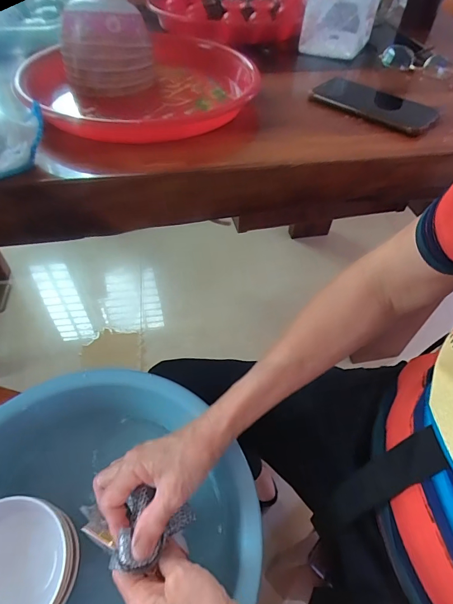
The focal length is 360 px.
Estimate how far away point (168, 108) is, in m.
0.438
